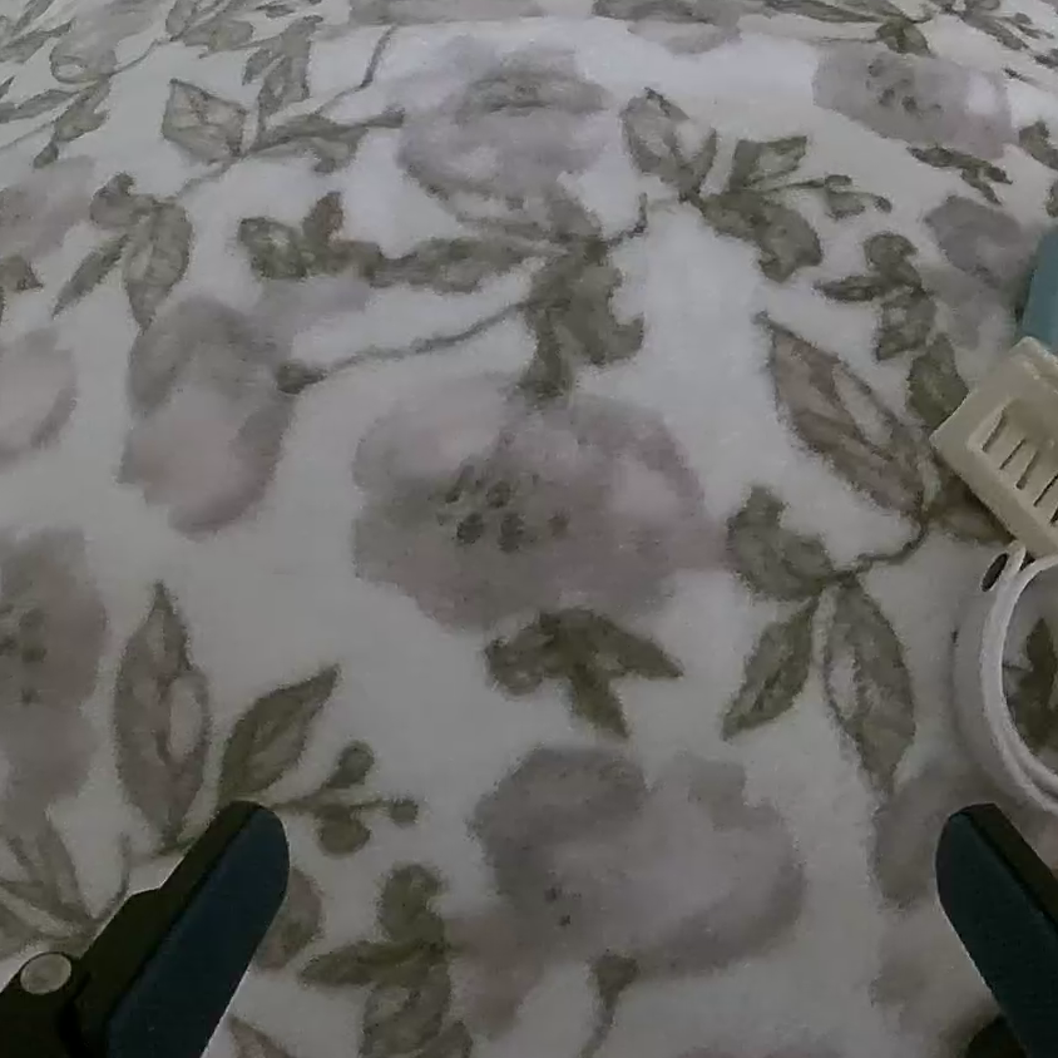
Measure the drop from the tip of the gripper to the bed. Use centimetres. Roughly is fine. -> 2
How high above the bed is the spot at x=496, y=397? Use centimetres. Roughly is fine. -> 0
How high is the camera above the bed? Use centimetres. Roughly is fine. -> 15
